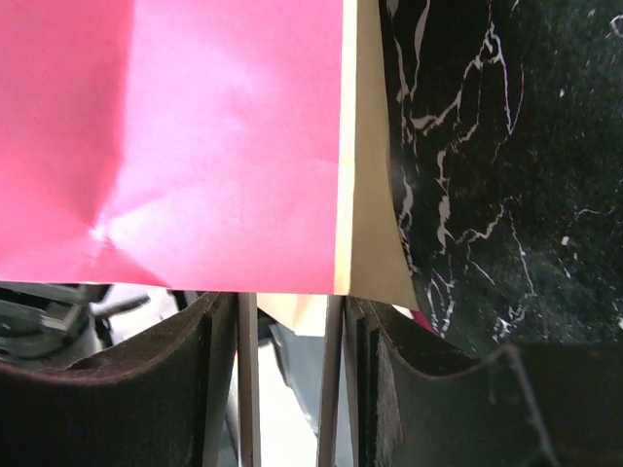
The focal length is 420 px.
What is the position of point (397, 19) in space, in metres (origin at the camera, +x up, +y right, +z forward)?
(0.108, 0.044, 0.213)

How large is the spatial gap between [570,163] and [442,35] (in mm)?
82

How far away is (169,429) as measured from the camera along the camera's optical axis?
0.240ft

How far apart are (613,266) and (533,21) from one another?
0.286 feet

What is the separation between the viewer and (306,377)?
0.719m

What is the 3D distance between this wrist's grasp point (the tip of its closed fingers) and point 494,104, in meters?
0.109

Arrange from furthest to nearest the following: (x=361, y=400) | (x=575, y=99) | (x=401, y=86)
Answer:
(x=401, y=86) → (x=575, y=99) → (x=361, y=400)

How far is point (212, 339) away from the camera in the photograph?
0.347ft

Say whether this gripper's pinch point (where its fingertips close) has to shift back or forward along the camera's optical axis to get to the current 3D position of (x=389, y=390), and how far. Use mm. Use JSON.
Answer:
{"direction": "back", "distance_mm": 74}

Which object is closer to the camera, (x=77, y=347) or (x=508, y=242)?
(x=508, y=242)

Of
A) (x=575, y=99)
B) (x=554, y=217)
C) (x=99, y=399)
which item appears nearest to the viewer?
(x=99, y=399)

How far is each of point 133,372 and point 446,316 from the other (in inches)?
8.33

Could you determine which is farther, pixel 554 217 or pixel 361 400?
pixel 554 217

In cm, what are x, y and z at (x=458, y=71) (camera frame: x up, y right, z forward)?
(7.0, 6.4, 18.2)

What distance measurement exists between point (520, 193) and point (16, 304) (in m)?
0.213

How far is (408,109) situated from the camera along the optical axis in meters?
0.226

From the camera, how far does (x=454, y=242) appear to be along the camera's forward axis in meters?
0.219

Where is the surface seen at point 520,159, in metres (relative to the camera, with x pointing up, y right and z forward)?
(0.029, 0.082, 0.164)

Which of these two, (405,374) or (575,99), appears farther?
(575,99)

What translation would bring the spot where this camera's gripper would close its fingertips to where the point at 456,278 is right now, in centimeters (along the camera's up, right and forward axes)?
(-0.6, 8.5, 7.8)

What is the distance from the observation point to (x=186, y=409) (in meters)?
0.084

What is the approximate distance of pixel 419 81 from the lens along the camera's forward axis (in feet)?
0.688

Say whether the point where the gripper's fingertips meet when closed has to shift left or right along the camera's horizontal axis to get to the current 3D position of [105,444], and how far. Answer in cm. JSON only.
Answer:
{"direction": "left", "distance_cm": 2.0}

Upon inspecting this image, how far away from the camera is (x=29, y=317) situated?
0.600ft

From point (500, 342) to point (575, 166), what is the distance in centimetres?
9.9

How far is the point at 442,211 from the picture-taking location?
0.222 meters

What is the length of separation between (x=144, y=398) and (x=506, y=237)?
165 mm
